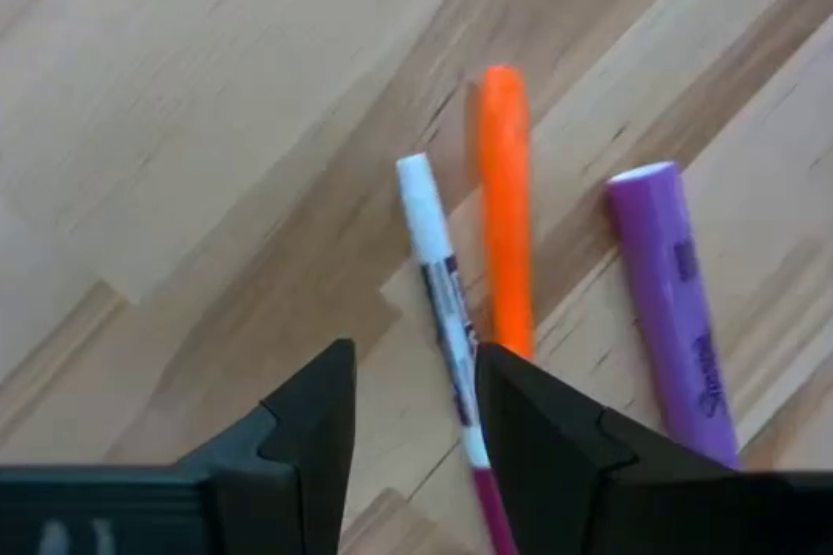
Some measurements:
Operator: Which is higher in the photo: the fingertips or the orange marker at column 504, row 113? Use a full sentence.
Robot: The orange marker at column 504, row 113 is higher in the photo.
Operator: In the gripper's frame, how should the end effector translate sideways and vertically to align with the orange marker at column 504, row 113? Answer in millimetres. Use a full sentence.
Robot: The alignment correction needed for the orange marker at column 504, row 113 in the gripper's own frame is 23 mm to the right and 52 mm up.
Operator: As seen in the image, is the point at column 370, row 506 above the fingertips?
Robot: No.
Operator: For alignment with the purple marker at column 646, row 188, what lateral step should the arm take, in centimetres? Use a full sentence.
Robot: The arm's lateral step to align the jaws with the purple marker at column 646, row 188 is 6.3 cm to the right.
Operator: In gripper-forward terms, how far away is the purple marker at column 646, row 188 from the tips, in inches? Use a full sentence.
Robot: The forward distance from the fingertips along the tool axis to the purple marker at column 646, row 188 is 1.6 in.
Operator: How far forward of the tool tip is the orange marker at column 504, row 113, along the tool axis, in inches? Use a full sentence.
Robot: Only counting the approach direction, the orange marker at column 504, row 113 is forward of the fingertip plane by 1.8 in.
